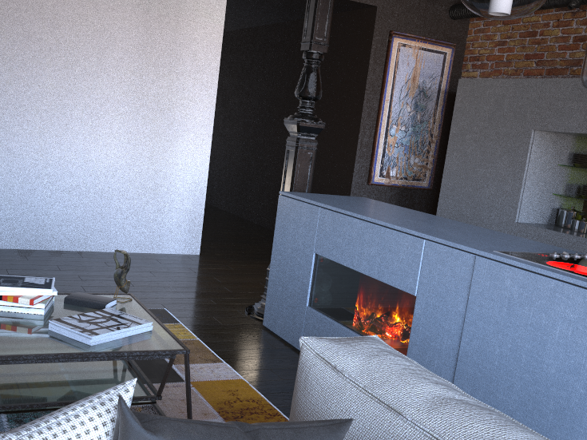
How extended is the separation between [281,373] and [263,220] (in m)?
5.17

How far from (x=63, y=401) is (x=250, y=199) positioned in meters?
6.72

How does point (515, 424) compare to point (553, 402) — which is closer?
point (515, 424)

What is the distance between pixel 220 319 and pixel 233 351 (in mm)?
598

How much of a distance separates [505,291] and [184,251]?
4.05 metres

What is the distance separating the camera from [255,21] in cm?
869

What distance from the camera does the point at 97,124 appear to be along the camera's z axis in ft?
18.8

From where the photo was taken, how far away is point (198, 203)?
6247mm

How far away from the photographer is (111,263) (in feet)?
18.1

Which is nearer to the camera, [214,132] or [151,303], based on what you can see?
[151,303]

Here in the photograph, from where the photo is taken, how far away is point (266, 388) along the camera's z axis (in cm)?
330

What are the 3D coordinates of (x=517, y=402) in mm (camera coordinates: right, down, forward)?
(793, 648, 2523)

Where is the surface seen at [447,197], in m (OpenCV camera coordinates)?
(1.36, -0.19, 6.36)

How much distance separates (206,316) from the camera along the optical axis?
4370mm

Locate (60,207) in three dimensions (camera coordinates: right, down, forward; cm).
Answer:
(-190, -11, 568)

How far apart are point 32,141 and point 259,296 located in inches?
86.3

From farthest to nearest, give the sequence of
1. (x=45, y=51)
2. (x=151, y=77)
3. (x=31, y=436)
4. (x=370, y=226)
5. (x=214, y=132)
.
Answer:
(x=214, y=132), (x=151, y=77), (x=45, y=51), (x=370, y=226), (x=31, y=436)

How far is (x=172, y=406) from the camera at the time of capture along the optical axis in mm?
2921

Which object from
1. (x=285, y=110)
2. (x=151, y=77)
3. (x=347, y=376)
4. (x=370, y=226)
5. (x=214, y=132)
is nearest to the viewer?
(x=347, y=376)

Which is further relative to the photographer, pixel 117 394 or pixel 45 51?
pixel 45 51

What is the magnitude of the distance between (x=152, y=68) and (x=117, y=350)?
12.9 feet

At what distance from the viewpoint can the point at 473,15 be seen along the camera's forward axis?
689 centimetres

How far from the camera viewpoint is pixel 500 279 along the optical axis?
2.63 meters
